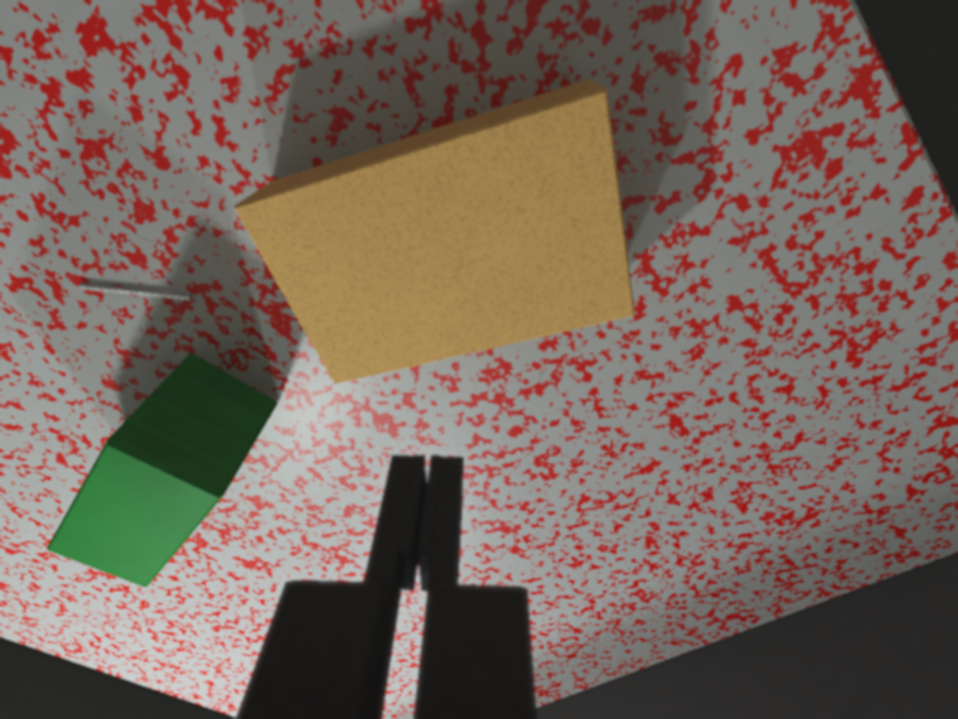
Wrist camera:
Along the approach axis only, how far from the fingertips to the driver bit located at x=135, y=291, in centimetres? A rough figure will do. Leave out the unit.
11
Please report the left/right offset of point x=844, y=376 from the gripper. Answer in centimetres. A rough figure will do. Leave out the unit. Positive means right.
+18
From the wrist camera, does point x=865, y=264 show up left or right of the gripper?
right
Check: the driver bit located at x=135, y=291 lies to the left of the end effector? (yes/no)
yes
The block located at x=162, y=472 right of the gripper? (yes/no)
no
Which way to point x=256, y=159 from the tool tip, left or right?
left
